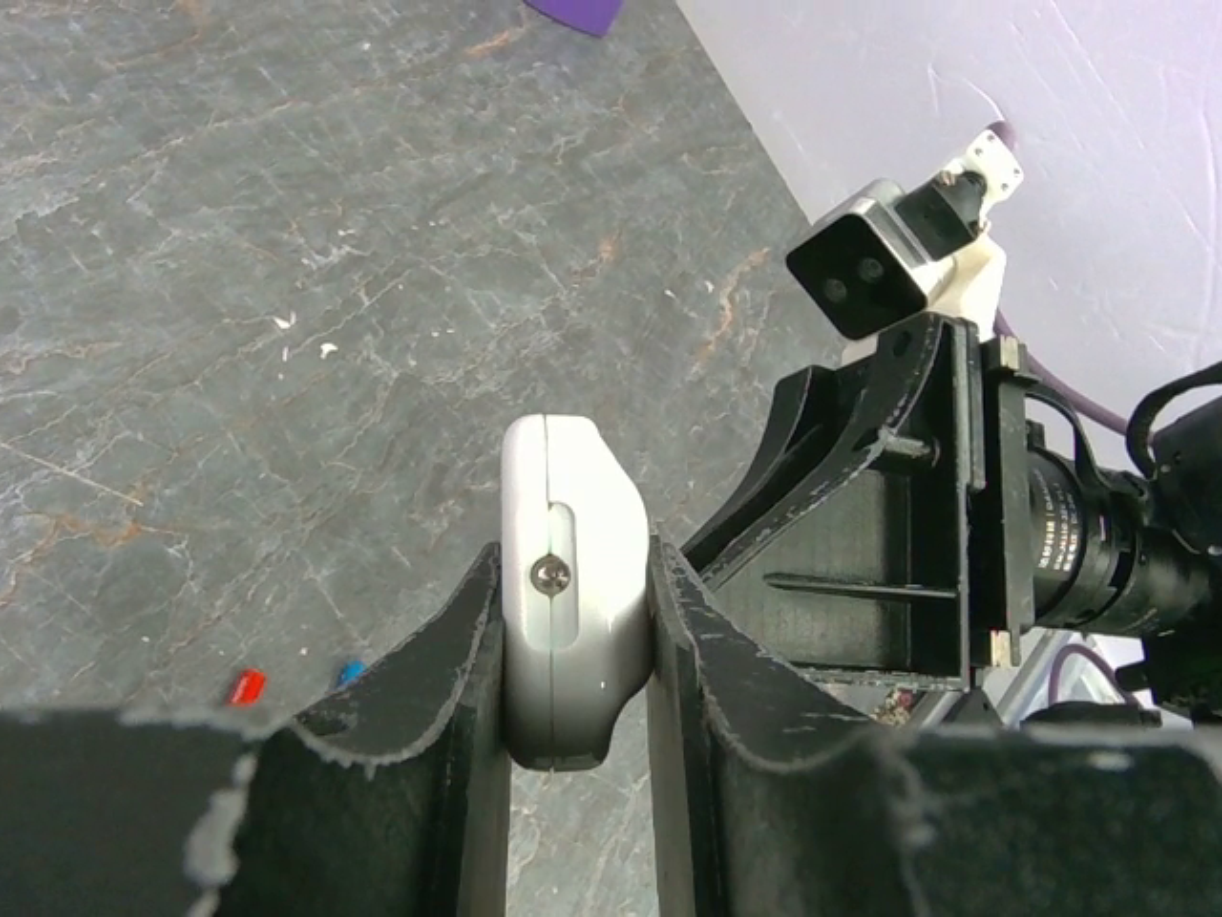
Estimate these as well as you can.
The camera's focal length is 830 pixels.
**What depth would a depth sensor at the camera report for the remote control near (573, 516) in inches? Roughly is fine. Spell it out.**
Four inches.

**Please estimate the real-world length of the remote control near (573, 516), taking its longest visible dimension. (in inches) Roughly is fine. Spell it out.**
Two inches.

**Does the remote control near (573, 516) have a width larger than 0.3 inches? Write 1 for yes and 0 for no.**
1

